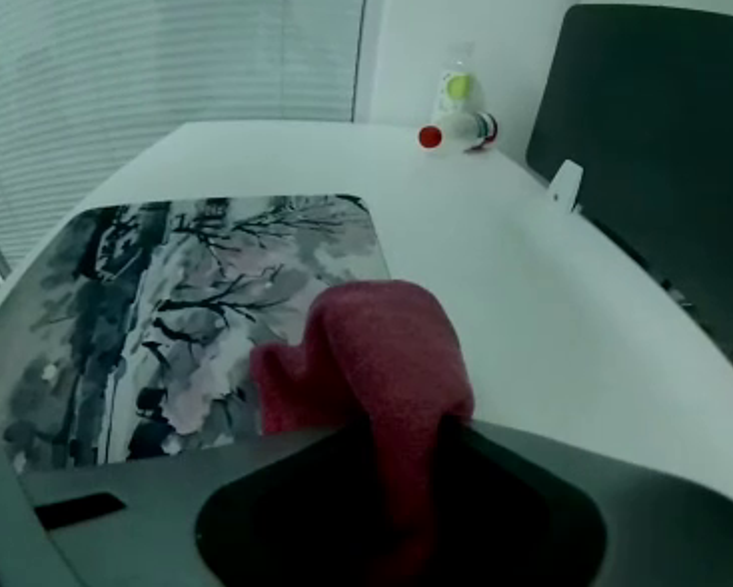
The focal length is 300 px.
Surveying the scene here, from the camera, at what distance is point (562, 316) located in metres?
0.19

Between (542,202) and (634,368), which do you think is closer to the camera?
(634,368)

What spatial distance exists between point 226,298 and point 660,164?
1.250ft

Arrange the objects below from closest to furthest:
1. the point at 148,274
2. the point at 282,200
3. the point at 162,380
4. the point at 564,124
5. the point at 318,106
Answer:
the point at 162,380
the point at 148,274
the point at 282,200
the point at 564,124
the point at 318,106

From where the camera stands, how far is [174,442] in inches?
4.73

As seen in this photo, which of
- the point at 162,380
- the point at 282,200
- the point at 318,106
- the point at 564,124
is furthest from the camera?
the point at 318,106

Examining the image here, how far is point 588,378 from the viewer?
151mm

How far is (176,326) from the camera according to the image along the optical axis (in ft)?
0.54

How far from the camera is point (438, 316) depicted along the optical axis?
0.13m

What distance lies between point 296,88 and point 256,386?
0.61 m

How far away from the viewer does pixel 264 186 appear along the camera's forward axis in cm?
30.3

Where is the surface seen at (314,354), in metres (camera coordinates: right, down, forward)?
(-0.021, 0.025, 0.125)

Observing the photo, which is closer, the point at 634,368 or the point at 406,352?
the point at 406,352

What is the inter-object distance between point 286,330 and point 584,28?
0.46 m

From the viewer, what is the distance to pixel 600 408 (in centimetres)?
13.7

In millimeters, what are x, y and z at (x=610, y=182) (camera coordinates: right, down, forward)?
(266, -118, 252)

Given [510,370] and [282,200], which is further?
[282,200]

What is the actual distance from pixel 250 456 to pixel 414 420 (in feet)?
0.17

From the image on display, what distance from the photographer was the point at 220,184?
30.3 cm

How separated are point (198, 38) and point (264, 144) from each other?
1.050ft

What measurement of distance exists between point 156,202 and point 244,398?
242 millimetres

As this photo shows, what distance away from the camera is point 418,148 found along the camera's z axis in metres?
0.45

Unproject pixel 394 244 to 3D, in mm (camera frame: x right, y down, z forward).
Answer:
(22, -40, 240)
